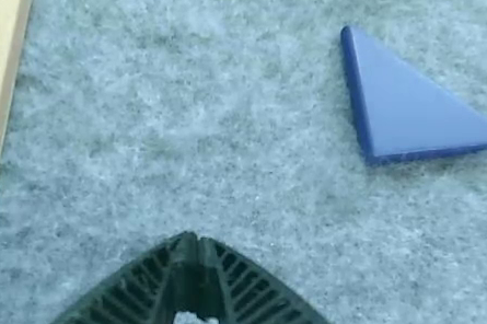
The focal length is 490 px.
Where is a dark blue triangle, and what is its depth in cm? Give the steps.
Position in the image: (408, 104)
Endpoints: (376, 165), (432, 82)
Size in pixels = sqrt((432 - 376)**2 + (165 - 82)**2) = 100 px
Physical size ~ 3.3 cm
Depth = focal length * physical size / size in pixels = 490 * 3.3 / 100 = 16.2 cm
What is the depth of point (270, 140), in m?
0.158
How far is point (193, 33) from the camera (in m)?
0.166
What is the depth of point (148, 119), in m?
0.157
